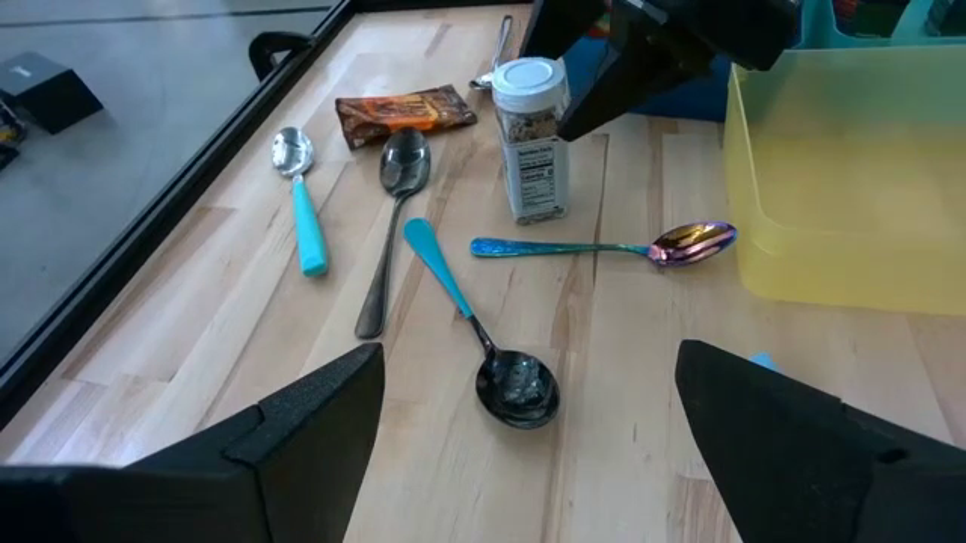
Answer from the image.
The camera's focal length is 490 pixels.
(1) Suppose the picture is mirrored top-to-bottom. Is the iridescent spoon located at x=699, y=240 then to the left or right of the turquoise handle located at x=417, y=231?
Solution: right
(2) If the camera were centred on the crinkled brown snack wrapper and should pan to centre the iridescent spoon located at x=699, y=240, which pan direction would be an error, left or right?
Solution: left
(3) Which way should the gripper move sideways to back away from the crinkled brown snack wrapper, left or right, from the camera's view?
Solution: right
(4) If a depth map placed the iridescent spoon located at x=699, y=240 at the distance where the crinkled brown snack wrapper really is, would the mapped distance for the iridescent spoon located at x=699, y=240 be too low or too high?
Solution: too high
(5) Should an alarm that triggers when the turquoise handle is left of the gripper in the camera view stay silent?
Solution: no
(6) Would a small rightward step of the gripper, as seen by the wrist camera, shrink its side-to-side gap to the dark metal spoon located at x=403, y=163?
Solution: no
